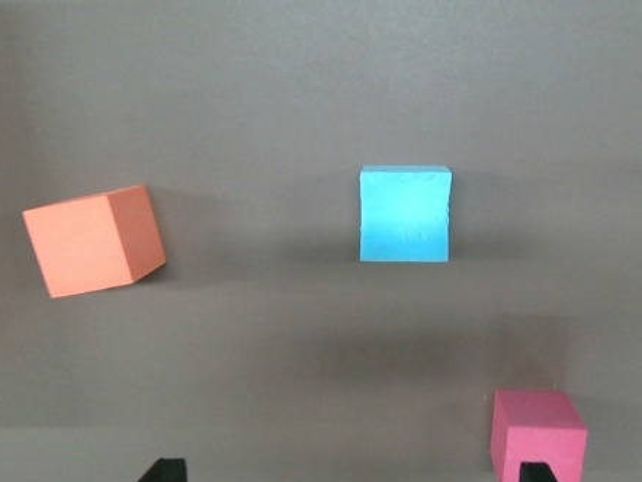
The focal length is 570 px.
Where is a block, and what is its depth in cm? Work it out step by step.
Pixel: (98, 241)
Edge pixels: (85, 197), (106, 288)
Span in the image = sqrt((106 - 85)**2 + (288 - 197)**2) = 93 px
Real span ~ 6.2 cm
Depth = focal length * real span / span in the image = 570 * 6.2 / 93 = 38.0 cm
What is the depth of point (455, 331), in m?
0.451
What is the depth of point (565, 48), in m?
0.400
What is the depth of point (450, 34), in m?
0.398
